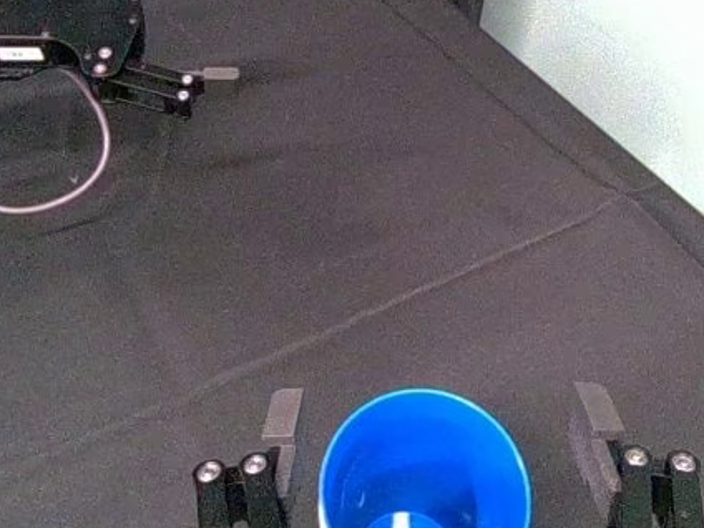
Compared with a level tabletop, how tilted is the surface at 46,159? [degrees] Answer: 0
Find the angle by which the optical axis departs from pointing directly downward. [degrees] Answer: 40
